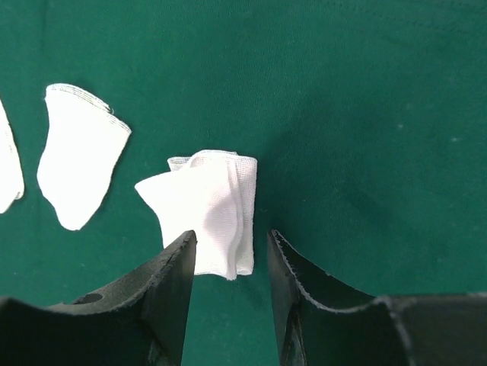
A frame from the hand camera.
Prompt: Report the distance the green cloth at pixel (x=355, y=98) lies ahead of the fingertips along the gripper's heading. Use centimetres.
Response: Around 3.6 centimetres to go.

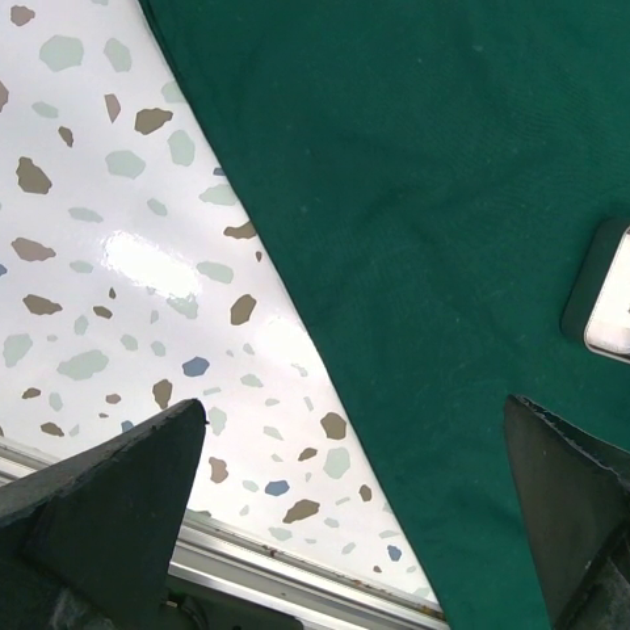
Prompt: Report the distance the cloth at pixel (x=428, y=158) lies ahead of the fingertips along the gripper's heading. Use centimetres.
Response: Around 19.2 centimetres to go.

